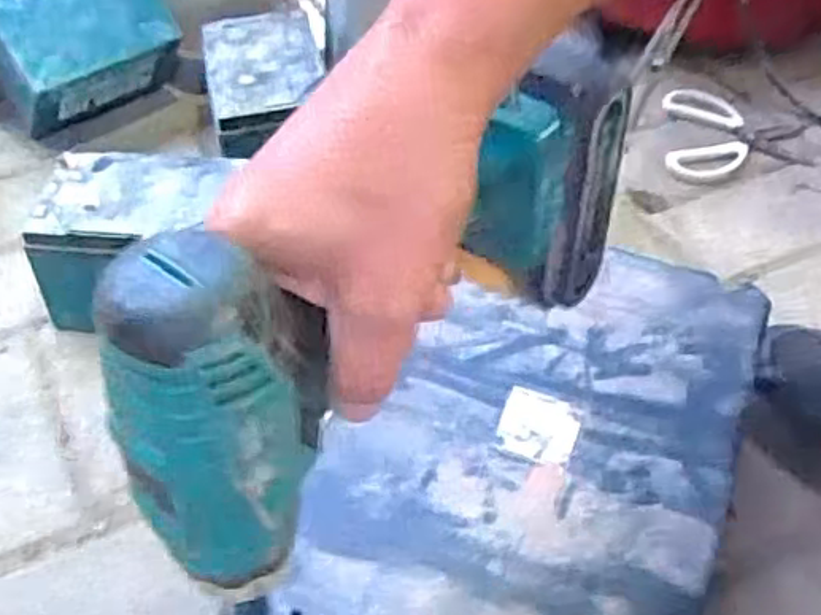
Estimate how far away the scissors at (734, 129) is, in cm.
80.6
